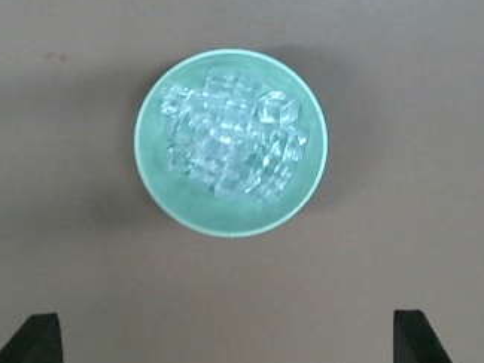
Please find the distance between the pale green bowl at <183, 200> and the gripper's fingertips.
27.0 centimeters
